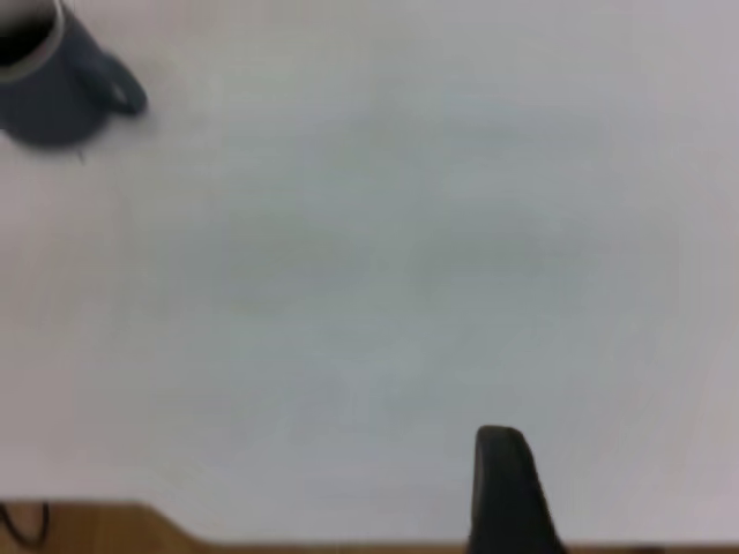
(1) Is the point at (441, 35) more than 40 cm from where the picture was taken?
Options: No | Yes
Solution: Yes
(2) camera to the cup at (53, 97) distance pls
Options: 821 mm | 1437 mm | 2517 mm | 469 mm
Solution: 469 mm
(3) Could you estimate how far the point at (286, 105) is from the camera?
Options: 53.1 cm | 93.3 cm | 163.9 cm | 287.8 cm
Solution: 53.1 cm
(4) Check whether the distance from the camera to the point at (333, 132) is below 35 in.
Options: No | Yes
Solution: Yes
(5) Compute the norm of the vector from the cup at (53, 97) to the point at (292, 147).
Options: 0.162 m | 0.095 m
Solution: 0.162 m
